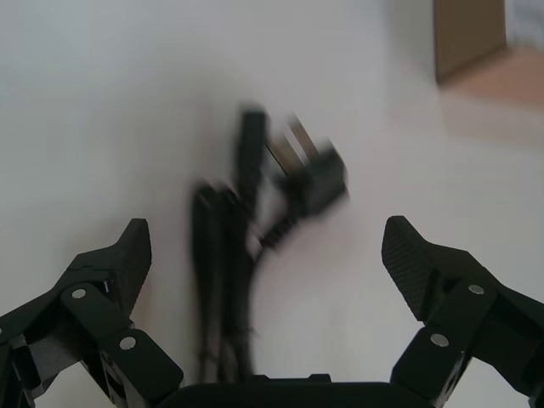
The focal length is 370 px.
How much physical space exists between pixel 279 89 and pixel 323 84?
0.033m

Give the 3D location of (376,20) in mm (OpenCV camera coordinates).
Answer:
(72, -128, 265)

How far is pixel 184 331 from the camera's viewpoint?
0.596 feet

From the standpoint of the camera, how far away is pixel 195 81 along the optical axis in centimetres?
19.8

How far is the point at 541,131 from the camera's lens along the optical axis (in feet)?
1.042

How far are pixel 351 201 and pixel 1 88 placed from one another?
0.635ft

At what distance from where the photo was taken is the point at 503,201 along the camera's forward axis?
0.290 metres

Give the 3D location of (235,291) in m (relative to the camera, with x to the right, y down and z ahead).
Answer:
(-0.018, 0.043, 0.183)

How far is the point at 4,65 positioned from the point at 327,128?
0.565 feet

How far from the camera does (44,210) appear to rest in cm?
15.9

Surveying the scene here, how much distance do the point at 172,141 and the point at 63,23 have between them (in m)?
0.075

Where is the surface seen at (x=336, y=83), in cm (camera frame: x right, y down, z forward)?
(4.0, -7.7, 24.0)

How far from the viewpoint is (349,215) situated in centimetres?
23.4

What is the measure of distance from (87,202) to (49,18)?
0.292 feet

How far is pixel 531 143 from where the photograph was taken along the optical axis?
0.311 metres

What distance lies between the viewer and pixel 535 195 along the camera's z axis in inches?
12.00

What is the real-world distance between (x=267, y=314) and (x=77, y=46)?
0.166 m

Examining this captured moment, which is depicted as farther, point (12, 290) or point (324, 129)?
point (324, 129)

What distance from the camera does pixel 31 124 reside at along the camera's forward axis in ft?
0.524

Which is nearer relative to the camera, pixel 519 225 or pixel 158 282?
pixel 158 282
